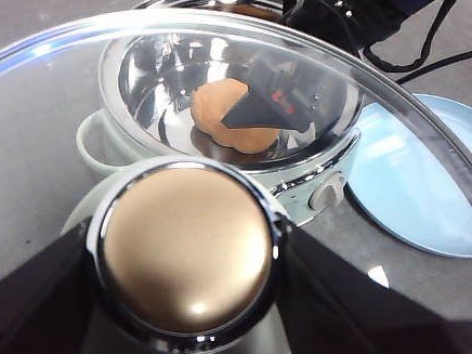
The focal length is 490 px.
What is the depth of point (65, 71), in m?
0.62
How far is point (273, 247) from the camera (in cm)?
11.2
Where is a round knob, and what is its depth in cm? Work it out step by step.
Location: (187, 244)
Opposite edges: (102, 250), (271, 250)
Size in pixels = 271 − 102 = 169 px
Actual size ≈ 3.6 cm
Distance = focal length × actual size / size in pixels = 490 × 3.6 / 169 = 10.4 cm
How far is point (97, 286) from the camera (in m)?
0.11
